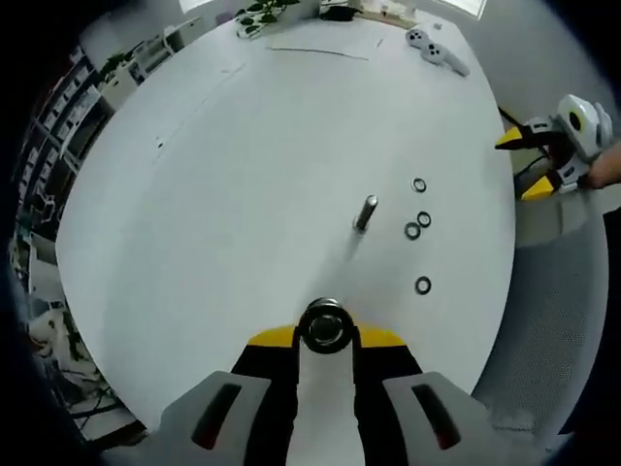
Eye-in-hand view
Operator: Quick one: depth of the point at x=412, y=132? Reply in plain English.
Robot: The point at x=412, y=132 sits about 0.242 metres away.
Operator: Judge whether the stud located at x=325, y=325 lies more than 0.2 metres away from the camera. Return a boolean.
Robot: False
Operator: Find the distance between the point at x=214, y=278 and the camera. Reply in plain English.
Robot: Somewhere near 0.201 metres.
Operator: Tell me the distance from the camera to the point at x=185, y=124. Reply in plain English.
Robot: Around 0.269 metres.
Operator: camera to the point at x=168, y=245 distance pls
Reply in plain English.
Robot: Close to 0.212 metres.
